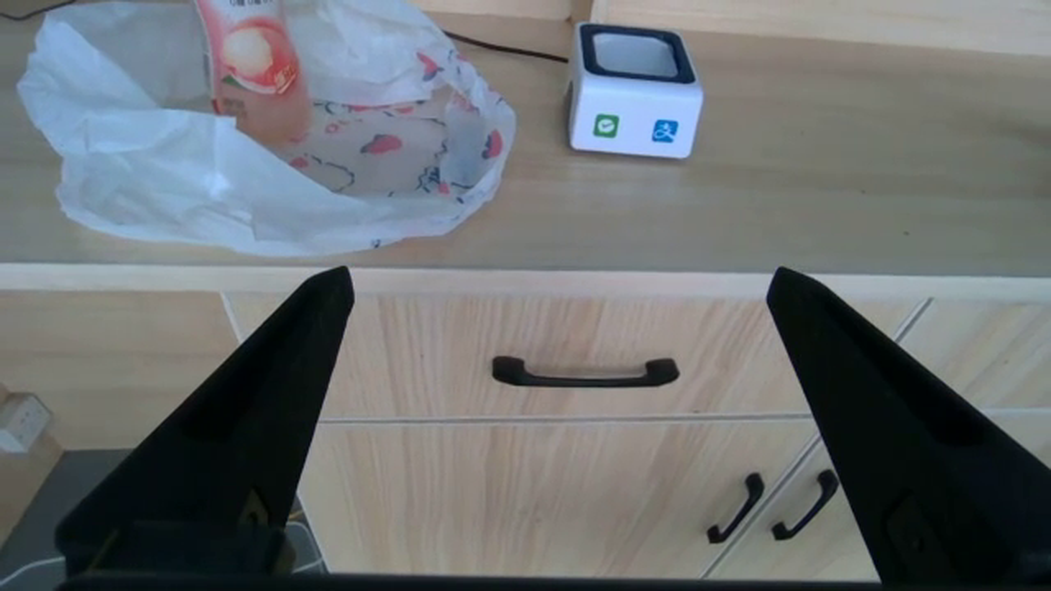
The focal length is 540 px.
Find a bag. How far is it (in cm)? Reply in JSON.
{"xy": [391, 169], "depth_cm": 37.6}
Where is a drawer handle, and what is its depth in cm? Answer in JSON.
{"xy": [513, 375], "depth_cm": 36.3}
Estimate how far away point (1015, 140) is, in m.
0.53
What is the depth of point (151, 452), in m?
0.07
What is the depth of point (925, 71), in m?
0.64
